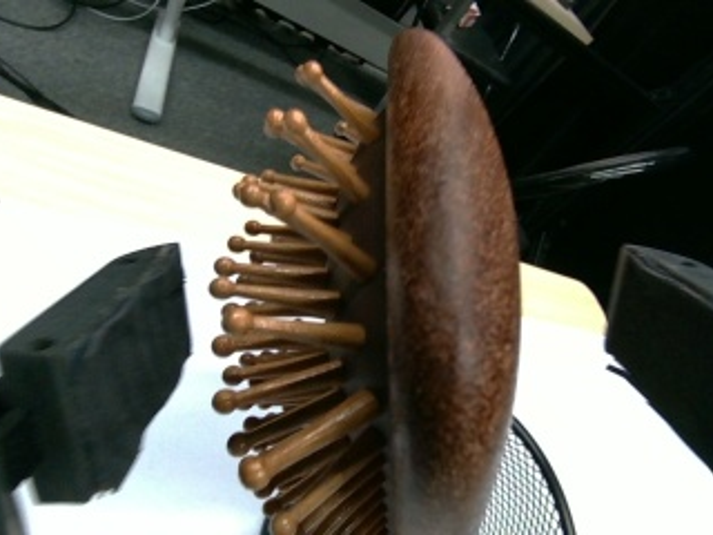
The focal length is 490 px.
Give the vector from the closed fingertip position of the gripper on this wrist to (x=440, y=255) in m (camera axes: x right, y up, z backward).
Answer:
(-0.005, 0.003, 0.067)

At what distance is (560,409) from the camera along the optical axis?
0.386 metres

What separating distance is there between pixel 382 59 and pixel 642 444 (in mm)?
1474

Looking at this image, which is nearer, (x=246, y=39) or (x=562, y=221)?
(x=562, y=221)

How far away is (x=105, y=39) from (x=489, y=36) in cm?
149.5

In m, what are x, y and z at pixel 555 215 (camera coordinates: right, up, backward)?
(0.577, 0.151, -1.383)

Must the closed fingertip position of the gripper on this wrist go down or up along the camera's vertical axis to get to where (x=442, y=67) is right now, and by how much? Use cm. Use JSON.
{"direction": "up", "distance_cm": 2.9}

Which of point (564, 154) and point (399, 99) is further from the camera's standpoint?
point (564, 154)

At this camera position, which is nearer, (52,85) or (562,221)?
(52,85)

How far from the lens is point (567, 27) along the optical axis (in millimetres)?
1074

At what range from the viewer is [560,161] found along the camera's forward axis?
4.586 ft

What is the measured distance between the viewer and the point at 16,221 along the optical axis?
0.236 metres

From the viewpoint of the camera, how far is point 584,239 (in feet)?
4.620

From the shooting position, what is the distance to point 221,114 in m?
1.435

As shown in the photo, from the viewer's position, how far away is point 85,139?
310mm

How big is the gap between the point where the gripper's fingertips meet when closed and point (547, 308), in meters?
0.438

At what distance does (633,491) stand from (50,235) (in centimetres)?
44.0

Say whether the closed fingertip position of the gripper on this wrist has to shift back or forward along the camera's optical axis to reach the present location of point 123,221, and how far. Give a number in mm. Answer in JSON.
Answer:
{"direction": "forward", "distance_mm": 178}

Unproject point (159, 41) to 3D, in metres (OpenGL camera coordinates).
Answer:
(-0.571, 0.657, -1.408)

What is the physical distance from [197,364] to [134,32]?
59.32 inches

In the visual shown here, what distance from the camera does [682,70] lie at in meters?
1.153

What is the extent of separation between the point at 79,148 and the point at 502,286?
32.6 cm

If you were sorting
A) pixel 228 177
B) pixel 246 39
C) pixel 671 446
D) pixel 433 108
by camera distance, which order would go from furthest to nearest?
pixel 246 39, pixel 671 446, pixel 228 177, pixel 433 108

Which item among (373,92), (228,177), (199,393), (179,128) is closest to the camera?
(199,393)

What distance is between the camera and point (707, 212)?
1142 mm

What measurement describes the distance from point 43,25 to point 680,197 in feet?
5.487

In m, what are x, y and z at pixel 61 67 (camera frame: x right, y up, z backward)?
(-0.724, 0.490, -1.194)
